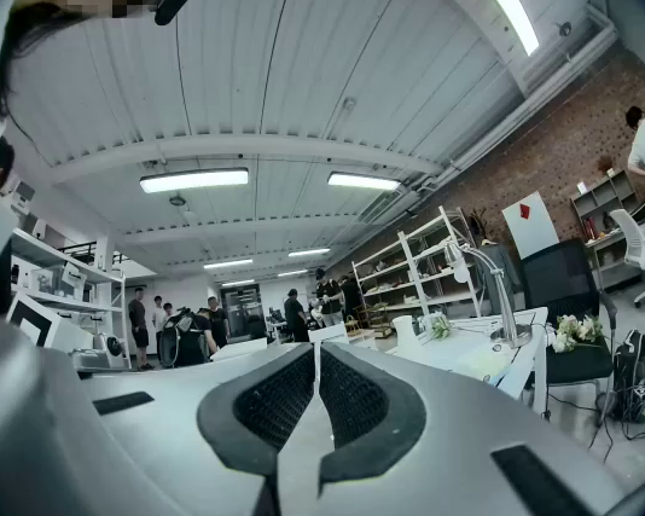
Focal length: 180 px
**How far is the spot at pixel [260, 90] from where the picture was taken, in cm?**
117.1 centimetres.

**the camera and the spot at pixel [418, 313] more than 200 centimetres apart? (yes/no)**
Yes.

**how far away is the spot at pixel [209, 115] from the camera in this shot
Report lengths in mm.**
1242 millimetres.

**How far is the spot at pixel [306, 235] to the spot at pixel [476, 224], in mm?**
3619 millimetres.

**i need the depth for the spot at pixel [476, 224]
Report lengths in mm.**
2222 millimetres.

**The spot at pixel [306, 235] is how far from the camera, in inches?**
182.0 inches.

